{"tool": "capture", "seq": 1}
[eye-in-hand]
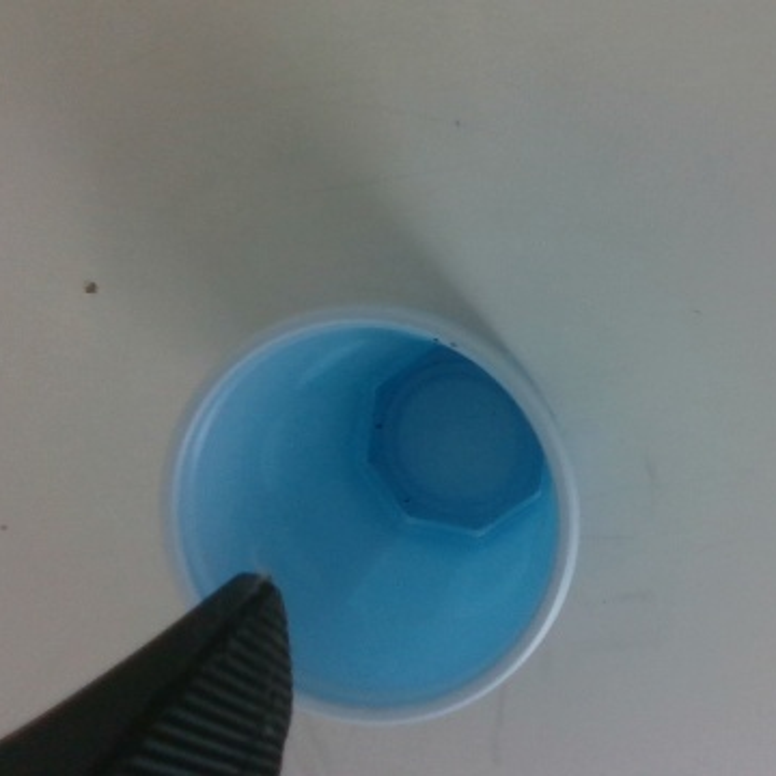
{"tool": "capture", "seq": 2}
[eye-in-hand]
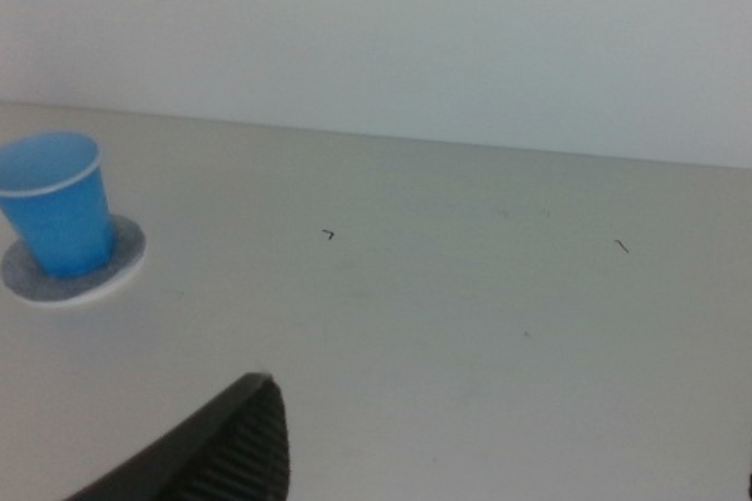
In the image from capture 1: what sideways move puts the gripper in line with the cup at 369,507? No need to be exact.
Left by 5 cm.
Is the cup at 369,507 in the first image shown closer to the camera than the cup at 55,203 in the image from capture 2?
Yes.
